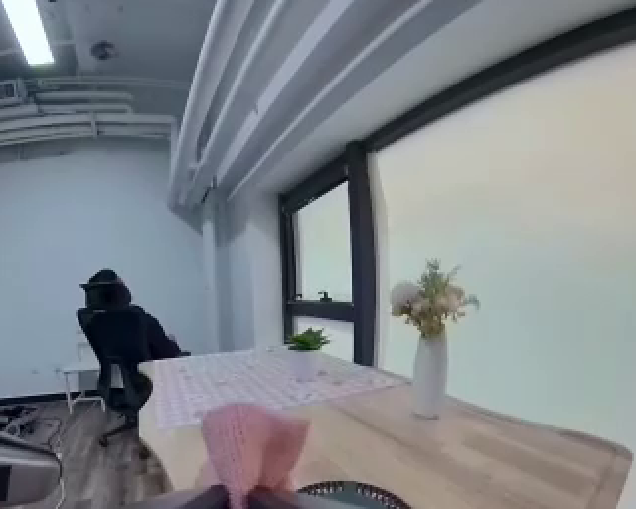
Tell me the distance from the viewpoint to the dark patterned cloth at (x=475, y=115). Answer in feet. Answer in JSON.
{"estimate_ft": null}

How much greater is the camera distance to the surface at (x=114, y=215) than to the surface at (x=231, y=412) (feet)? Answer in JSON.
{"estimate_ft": 8.8}

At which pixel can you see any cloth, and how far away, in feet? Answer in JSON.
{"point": [251, 438], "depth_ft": 0.3}

